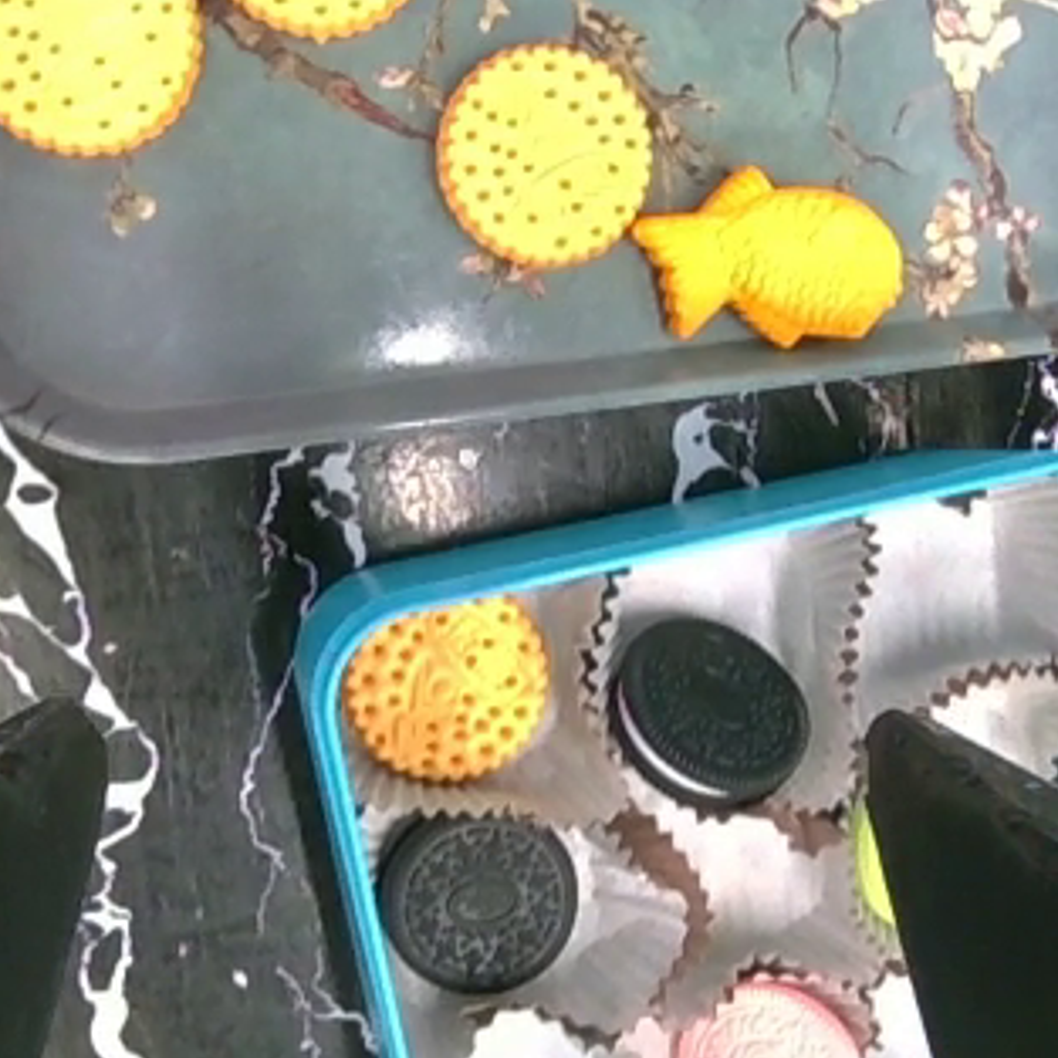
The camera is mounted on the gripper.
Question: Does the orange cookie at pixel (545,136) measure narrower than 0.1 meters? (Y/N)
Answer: Y.

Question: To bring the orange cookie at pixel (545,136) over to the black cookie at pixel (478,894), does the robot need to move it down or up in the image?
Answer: Down.

